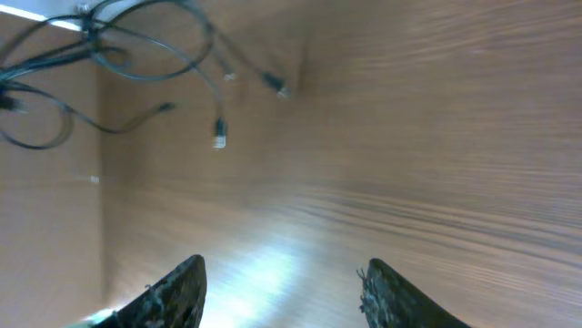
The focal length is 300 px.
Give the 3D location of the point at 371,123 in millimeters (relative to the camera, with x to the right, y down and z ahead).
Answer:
(89, -43, 315)

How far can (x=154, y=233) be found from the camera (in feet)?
2.151

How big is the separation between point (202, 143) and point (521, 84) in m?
0.445

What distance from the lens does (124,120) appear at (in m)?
0.746

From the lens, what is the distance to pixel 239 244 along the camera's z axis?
465 millimetres

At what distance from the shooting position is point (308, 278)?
377 millimetres

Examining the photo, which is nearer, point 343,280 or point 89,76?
point 343,280

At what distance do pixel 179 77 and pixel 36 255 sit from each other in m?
0.642

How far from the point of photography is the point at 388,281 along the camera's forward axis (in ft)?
0.248

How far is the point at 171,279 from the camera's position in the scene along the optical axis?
0.074 metres

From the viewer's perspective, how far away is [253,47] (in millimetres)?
430

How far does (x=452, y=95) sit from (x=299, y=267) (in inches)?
10.54

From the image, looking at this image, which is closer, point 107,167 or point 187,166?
point 187,166

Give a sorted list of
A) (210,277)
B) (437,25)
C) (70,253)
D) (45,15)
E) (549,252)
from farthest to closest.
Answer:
1. (70,253)
2. (45,15)
3. (210,277)
4. (437,25)
5. (549,252)

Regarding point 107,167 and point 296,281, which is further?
point 107,167

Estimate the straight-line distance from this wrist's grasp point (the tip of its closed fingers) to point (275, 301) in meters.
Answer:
0.359

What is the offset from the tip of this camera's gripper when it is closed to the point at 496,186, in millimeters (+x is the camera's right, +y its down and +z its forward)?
(174, -16, 149)

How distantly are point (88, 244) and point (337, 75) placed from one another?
0.894 meters

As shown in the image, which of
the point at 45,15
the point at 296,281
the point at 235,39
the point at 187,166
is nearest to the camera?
the point at 296,281

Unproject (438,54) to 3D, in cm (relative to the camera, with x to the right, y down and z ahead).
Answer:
(13.8, -10.0, 27.0)

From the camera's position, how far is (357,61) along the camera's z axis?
0.323 metres

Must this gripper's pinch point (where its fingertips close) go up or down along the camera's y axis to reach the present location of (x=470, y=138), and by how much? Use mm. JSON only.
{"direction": "up", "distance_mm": 56}

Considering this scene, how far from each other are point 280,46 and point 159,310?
383 mm

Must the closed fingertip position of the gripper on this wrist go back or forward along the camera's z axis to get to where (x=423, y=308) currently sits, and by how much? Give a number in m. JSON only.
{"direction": "back", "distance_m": 0.033}

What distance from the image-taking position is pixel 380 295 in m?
0.080

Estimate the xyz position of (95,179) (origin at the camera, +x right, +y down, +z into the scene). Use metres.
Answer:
(-0.573, 0.049, 0.872)

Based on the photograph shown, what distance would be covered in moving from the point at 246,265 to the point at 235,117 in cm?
23.0
